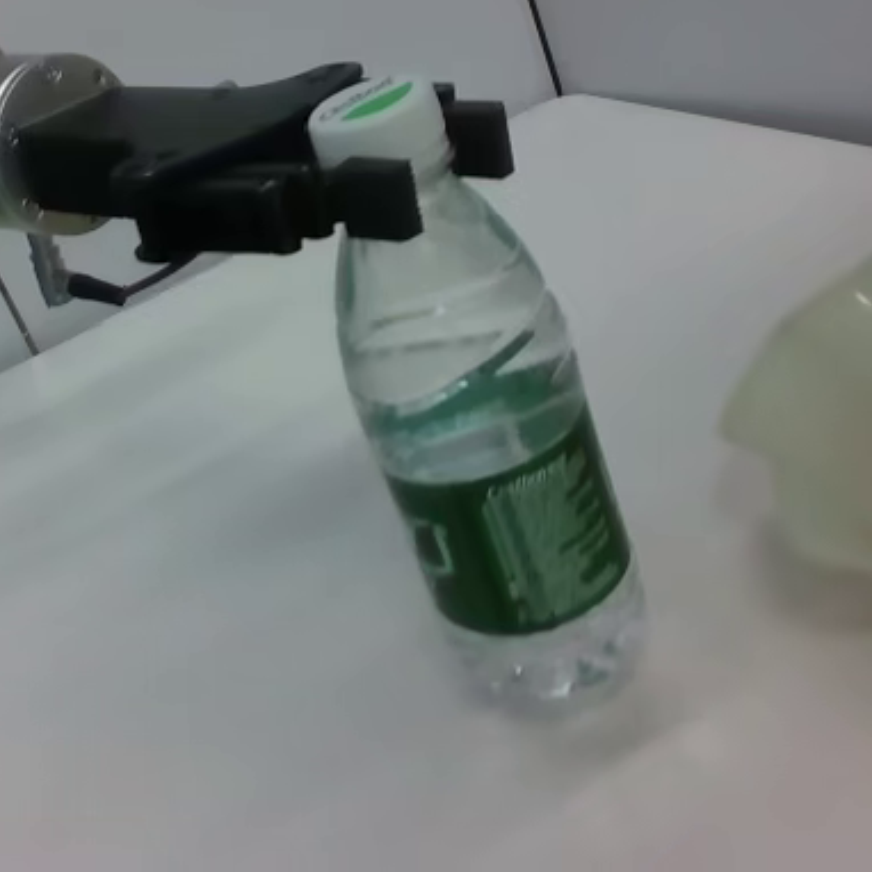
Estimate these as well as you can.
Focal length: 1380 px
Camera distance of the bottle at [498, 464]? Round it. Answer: approximately 36 cm
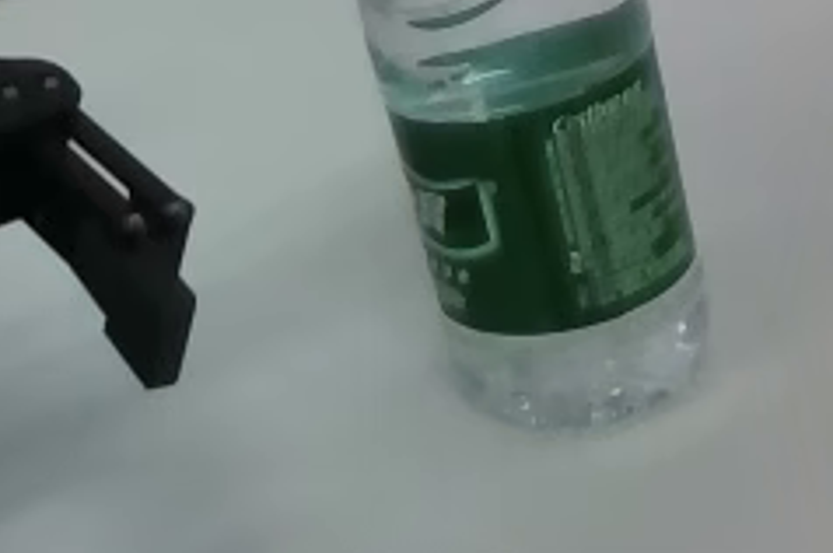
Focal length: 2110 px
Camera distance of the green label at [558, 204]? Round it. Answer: approximately 45 cm
